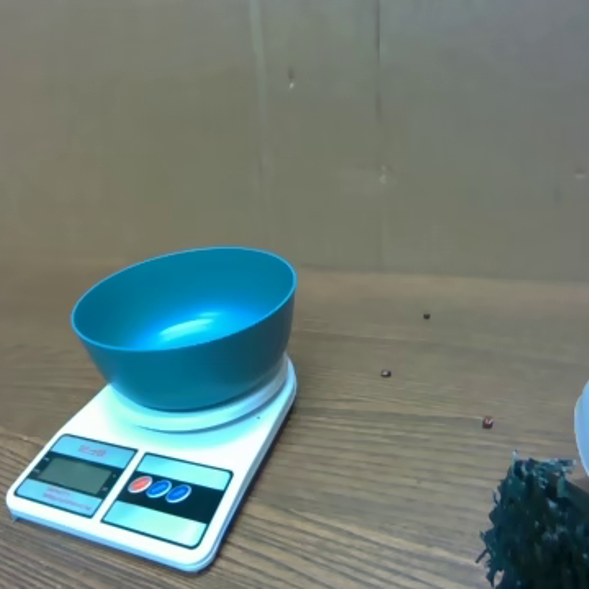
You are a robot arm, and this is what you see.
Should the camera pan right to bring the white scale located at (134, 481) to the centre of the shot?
no
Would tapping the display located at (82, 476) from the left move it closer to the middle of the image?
yes
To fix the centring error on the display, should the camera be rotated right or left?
left
